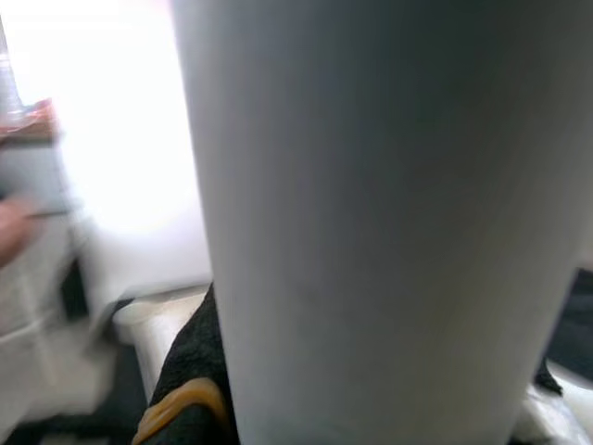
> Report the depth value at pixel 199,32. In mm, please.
51 mm
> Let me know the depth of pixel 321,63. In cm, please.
4.4 cm
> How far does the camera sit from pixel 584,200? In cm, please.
5.1 cm
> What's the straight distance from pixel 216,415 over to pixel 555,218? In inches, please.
2.3 in
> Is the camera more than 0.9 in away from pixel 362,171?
yes
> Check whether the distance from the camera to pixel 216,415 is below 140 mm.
yes
